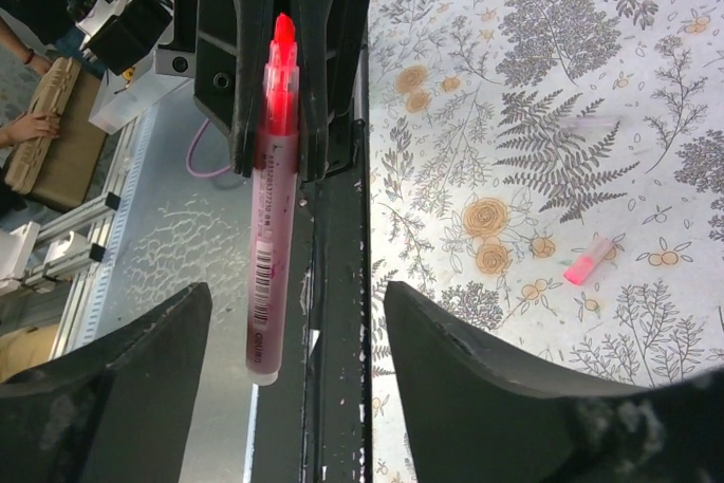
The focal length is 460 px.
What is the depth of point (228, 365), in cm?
50.6
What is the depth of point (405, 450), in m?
0.36
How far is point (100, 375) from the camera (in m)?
0.07
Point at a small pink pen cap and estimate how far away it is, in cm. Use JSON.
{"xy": [587, 261], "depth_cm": 34.2}
